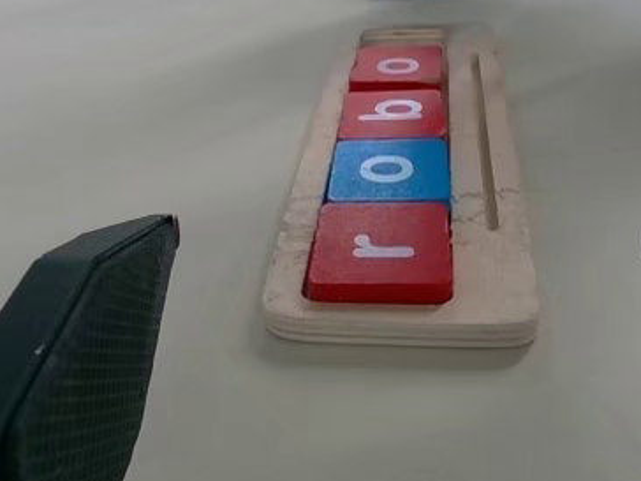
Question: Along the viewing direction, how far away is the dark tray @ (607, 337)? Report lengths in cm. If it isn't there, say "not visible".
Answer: not visible

Question: Locate a wooden tray and estimate the distance from the camera (cm). If it isn't there, say "not visible".
Answer: (404, 305), 14.0 cm

